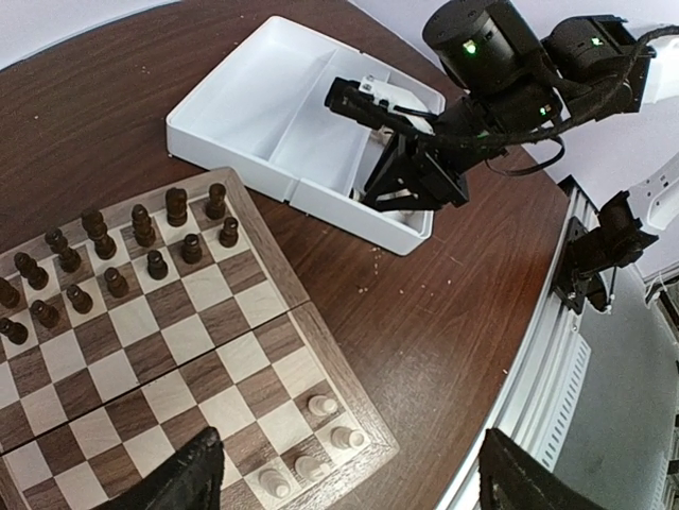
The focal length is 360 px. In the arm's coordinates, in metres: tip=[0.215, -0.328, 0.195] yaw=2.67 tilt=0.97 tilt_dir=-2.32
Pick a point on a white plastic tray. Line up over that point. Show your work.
White plastic tray: at (256, 117)
Going straight down, the gripper lands at: (268, 441)
Offset right in the image ~ -0.050 m
Offset up in the image ~ 0.320 m
Image right, in the arm's axes = (cos(yaw), sin(yaw)) = (cos(2.67), sin(2.67)) = (-0.891, 0.454)
Image up, in the arm's axes = (-sin(yaw), cos(yaw)) = (-0.454, -0.891)
Move = offset right * image right + offset up * image up = -0.050 * (-0.891, 0.454) + 0.320 * (-0.454, -0.891) = (-0.101, -0.308) m
Target = tip + move = (0.215, -0.328) + (-0.101, -0.308) = (0.114, -0.636) m
Distance to move = sqrt((-0.101)**2 + (-0.308)**2) = 0.324 m
Lined up already (within 0.02 m)? 0.324 >= 0.02, so no
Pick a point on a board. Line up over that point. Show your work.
Board: at (223, 344)
Going straight down, the gripper lands at: (268, 441)
Offset right in the image ~ -0.038 m
Offset up in the image ~ 0.066 m
Image right, in the arm's axes = (cos(yaw), sin(yaw)) = (cos(2.67), sin(2.67)) = (-0.891, 0.454)
Image up, in the arm's axes = (-sin(yaw), cos(yaw)) = (-0.454, -0.891)
Move = offset right * image right + offset up * image up = -0.038 * (-0.891, 0.454) + 0.066 * (-0.454, -0.891) = (0.004, -0.076) m
Target = tip + move = (0.215, -0.328) + (0.004, -0.076) = (0.219, -0.404) m
Distance to move = sqrt(0.004**2 + (-0.076)**2) = 0.076 m
Lined up already (within 0.02 m)? 0.076 >= 0.02, so no
